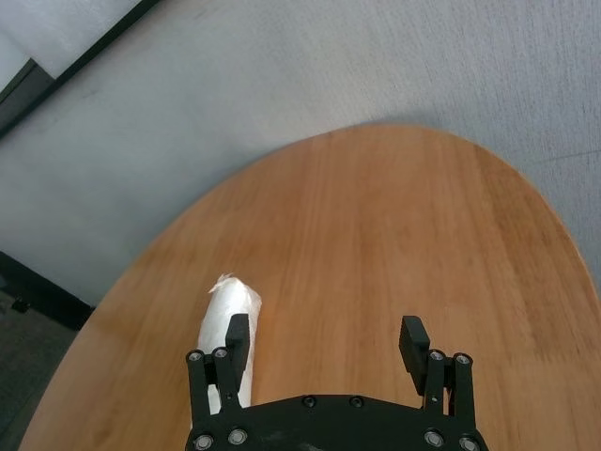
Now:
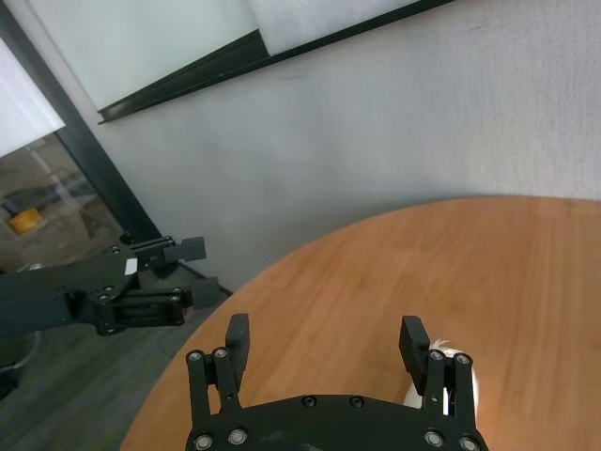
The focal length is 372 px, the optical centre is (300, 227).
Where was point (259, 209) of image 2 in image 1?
[129, 224]
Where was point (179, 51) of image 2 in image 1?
out of view
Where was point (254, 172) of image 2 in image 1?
[106, 191]
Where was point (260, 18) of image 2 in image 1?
[27, 46]
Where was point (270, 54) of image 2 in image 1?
[54, 77]
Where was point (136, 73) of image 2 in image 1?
out of view
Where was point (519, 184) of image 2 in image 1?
[296, 132]
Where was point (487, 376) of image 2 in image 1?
[270, 291]
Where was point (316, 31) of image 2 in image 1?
[80, 47]
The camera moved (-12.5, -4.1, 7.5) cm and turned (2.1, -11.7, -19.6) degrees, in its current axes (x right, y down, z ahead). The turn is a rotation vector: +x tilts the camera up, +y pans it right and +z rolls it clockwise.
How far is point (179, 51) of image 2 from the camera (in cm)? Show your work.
Same point in image 1: out of view, so can't triangulate
Depth ≈ 84.5 cm
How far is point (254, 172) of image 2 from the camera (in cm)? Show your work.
Same point in image 1: (106, 191)
Lens distortion: small
With the camera's turn undone = (106, 191) rotated by (-2.1, 11.7, 19.6) degrees = (212, 161)
Parallax in x = 212 − 254 = -42 px
Pixels from centre = 212 − 300 = -88 px
Depth = (focal length × move right − pixels from centre × move ahead) ÷ parallax = (372 × (-12.5) − (-88) × 7.5) ÷ (-42) = (-4650 − (-660)) ÷ (-42) = -3990 ÷ (-42) = 95.0 cm
